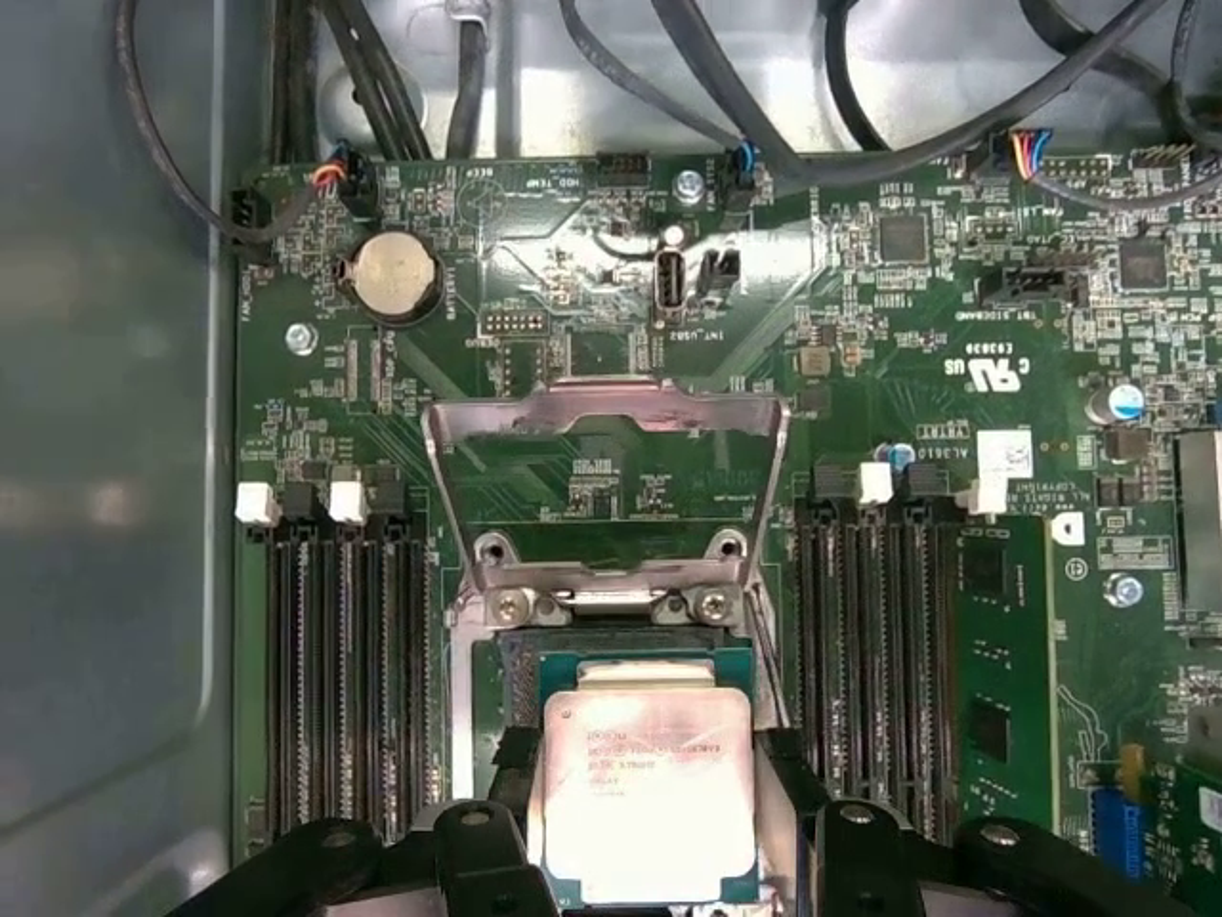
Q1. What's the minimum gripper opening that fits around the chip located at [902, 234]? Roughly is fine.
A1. Around 1 centimeter

